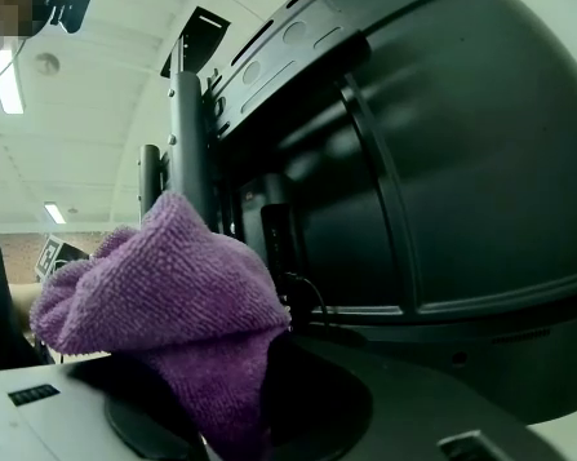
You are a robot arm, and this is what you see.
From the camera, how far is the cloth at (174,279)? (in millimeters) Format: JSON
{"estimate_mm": 61}
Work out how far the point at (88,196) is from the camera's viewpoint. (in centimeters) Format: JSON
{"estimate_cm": 239.0}
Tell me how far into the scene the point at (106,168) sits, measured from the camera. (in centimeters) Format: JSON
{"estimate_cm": 199.7}
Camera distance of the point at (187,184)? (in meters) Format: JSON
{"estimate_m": 0.208}
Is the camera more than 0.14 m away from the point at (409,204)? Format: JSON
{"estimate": true}
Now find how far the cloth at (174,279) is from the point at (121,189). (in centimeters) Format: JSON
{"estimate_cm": 400.3}
